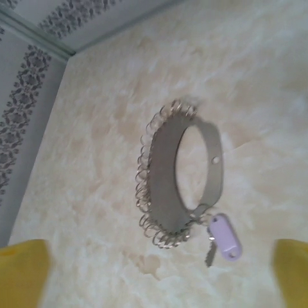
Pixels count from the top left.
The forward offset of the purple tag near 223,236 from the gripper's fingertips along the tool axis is 14 cm.
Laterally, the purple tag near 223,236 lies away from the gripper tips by 7 cm right.
